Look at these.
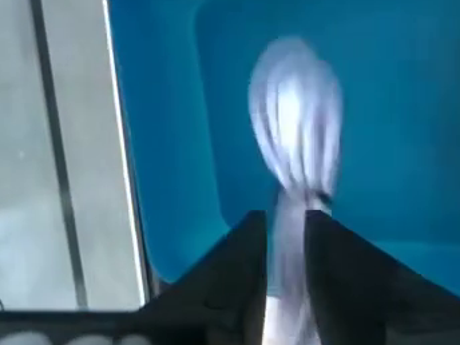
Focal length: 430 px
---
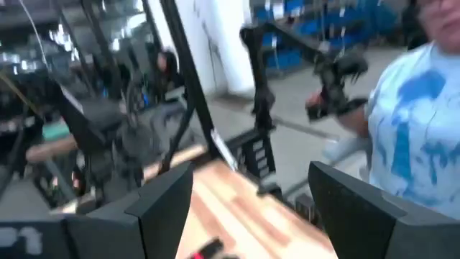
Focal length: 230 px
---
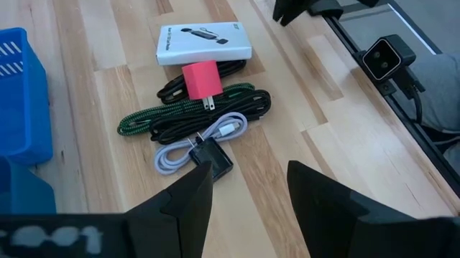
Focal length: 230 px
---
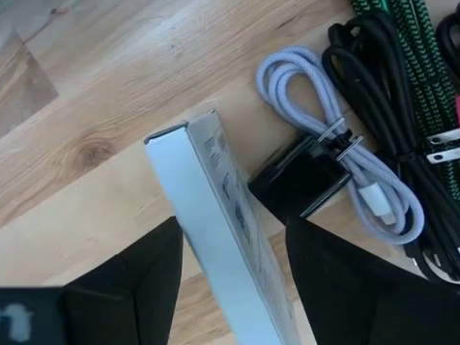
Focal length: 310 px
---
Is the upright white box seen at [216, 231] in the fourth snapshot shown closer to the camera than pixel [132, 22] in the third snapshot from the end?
yes
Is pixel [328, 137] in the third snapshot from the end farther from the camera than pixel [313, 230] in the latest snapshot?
yes
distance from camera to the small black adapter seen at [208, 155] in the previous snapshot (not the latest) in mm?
241
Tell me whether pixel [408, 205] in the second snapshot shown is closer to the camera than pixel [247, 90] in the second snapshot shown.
yes
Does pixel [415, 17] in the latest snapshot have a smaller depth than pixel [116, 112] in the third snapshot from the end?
yes
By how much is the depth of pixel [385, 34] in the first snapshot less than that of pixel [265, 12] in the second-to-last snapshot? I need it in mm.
154
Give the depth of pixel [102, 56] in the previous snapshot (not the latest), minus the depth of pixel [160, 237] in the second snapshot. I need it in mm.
248
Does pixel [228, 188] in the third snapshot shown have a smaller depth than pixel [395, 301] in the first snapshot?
no
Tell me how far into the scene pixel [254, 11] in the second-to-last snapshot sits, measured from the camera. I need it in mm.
380
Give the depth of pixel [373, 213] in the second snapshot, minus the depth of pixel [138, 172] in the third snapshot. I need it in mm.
-192
